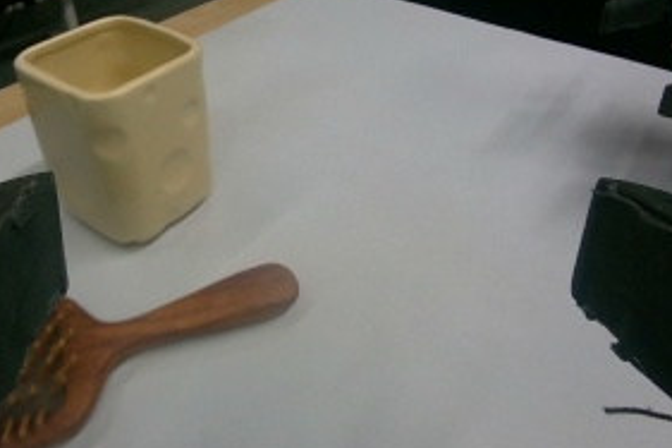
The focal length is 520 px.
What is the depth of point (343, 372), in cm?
26.1
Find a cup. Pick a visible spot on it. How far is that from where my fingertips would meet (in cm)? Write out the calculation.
Where the fingertips would meet: at (314, 209), depth ≈ 11.4 cm
Cup: at (142, 111), depth ≈ 26.9 cm
Ahead = object depth − fingertip depth = 26.9 − 11.4 = 15.5 cm
Right of the fingertips ≈ -7.6 cm
Down from the fingertips ≈ -4.1 cm
Straight-line distance = √(ahead² + right² + down²) = √(15.5² + (-7.6)² + (-4.1)²) = 17.7 cm
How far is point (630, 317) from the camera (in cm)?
7.6
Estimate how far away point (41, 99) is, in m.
0.276
